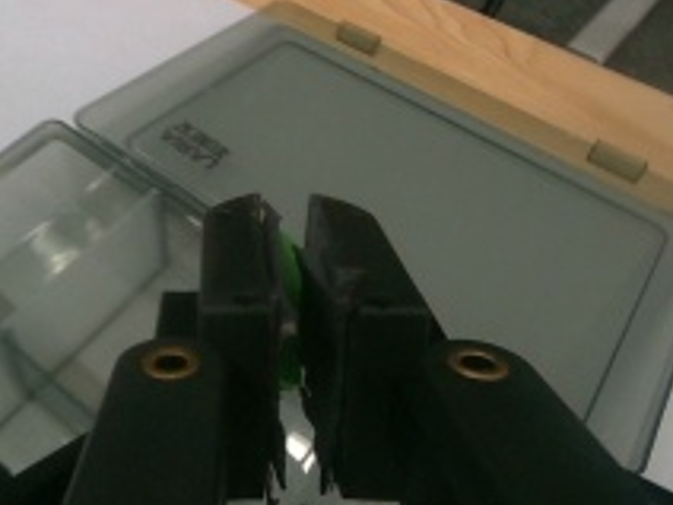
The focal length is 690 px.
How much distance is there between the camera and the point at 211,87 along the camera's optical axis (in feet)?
0.895

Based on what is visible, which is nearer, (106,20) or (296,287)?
(296,287)

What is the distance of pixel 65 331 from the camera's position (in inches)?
7.88

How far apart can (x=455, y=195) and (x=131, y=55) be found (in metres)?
0.154

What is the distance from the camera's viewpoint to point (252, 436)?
0.258 ft

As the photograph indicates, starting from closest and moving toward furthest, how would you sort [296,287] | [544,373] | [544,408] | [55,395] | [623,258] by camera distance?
[544,408] < [296,287] < [55,395] < [544,373] < [623,258]

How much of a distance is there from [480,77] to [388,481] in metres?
0.303

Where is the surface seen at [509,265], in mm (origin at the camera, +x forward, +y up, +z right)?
(253, -4, 58)

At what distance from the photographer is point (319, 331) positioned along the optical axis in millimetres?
86

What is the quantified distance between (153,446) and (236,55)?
25.4cm

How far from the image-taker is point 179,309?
0.086 m

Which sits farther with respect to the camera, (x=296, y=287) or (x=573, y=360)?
(x=573, y=360)

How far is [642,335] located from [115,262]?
0.169m

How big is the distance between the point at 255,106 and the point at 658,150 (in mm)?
187

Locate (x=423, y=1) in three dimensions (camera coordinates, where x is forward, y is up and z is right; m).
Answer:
(0.387, 0.139, 0.047)

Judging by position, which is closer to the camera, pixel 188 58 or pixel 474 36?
pixel 188 58

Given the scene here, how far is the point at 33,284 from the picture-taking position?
224 mm

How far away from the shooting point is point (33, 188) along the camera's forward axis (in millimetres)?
221

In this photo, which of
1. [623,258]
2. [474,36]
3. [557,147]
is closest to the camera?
[623,258]

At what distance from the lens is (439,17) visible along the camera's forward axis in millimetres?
382

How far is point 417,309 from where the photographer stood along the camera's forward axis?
0.259 feet

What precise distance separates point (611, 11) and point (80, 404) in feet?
5.057

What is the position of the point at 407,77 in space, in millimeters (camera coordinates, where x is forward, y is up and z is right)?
(303, 75, 29)
